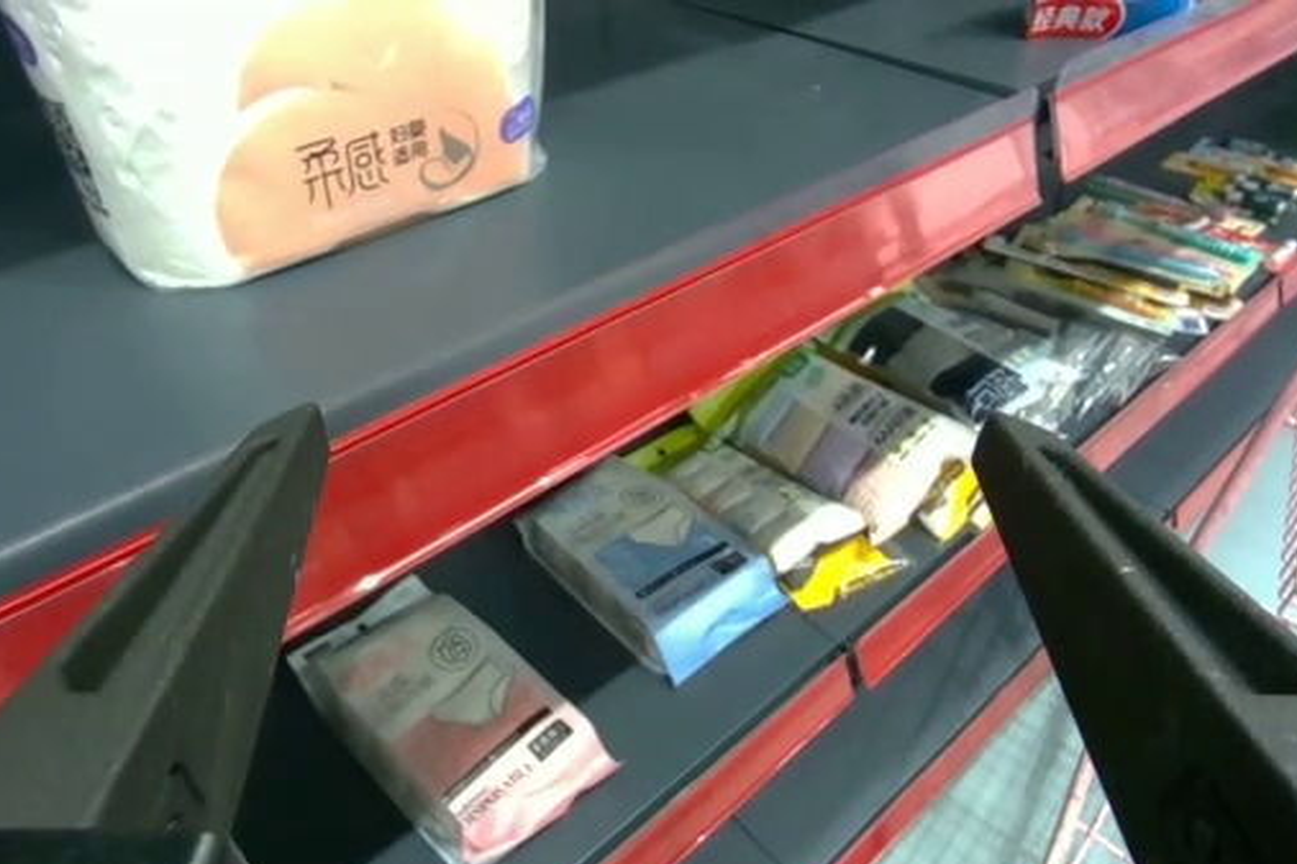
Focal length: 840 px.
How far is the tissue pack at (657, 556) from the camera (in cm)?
71.8
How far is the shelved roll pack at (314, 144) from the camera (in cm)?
26.6
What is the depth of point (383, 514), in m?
0.23
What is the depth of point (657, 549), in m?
0.69
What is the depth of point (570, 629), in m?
0.68
